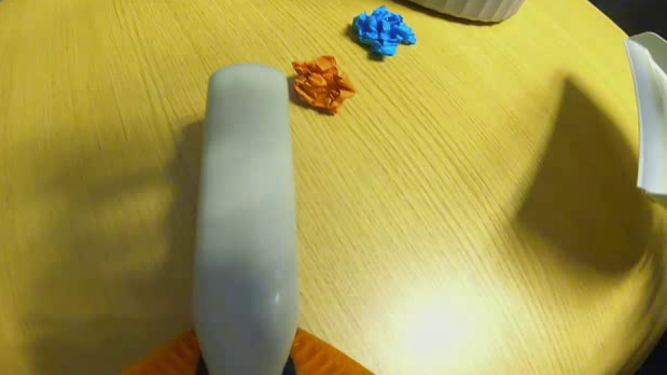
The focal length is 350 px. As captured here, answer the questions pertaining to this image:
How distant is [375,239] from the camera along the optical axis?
0.567ft

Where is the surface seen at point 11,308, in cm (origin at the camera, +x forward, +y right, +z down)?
(11.6, -16.9, 8.2)

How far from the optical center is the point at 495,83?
0.784ft

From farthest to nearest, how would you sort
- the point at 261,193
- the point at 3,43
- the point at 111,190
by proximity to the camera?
the point at 3,43, the point at 111,190, the point at 261,193

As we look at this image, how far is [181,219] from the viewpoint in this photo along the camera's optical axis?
6.23 inches

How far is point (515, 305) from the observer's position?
0.17 meters

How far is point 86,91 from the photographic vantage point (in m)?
0.18

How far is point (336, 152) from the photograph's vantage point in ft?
0.62

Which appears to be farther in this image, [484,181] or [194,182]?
[484,181]

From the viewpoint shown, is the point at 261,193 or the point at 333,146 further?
the point at 333,146

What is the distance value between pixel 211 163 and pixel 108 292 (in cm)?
9.7

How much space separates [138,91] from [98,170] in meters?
0.07

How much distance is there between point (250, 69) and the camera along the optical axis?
137mm

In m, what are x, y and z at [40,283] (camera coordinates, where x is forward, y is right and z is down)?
(0.127, -0.150, 0.063)

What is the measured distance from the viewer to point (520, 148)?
0.22 metres

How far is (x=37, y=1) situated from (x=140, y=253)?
339 millimetres

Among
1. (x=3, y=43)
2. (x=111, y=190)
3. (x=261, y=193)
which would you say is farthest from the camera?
(x=3, y=43)

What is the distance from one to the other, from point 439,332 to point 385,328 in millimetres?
31

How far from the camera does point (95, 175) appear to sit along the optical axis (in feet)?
0.52

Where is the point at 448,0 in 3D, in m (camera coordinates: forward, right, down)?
(0.247, 0.112, -0.176)

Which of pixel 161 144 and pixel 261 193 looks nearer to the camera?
pixel 261 193

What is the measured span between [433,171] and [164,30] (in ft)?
0.71

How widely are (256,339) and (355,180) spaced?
110 millimetres
